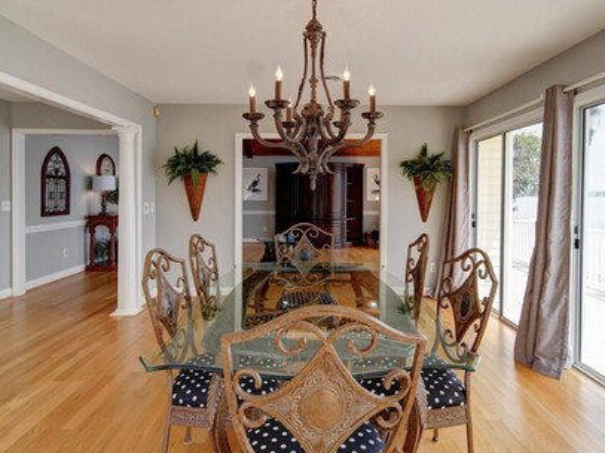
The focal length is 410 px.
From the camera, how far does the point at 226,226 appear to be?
5.22 metres

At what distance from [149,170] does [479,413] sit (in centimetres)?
425

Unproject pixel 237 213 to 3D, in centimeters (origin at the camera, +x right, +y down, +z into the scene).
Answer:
(-82, -19, 517)

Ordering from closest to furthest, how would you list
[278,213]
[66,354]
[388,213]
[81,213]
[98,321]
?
[66,354] → [98,321] → [388,213] → [81,213] → [278,213]

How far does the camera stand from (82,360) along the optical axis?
3.29 meters

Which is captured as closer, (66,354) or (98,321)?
(66,354)

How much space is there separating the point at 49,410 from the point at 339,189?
649cm

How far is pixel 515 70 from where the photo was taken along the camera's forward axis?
3.57 m

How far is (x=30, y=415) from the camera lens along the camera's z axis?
2.51m

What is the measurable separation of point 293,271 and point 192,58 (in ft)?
6.41

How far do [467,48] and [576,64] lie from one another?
781 mm

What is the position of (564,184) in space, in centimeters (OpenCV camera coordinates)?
(192, -31, 295)

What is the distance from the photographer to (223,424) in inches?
63.4

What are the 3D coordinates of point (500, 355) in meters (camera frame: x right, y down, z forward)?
(1.63, 1.05, 3.41)

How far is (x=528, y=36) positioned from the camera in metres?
2.74

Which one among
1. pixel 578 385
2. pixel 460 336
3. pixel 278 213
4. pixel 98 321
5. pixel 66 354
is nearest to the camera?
pixel 460 336

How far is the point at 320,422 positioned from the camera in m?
1.17

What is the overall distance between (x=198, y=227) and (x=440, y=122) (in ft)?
11.1

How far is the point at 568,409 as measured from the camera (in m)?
2.58

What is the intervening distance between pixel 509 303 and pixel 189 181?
154 inches

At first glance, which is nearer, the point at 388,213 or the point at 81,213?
the point at 388,213

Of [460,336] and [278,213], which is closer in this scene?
[460,336]

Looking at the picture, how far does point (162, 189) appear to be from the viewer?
5224mm
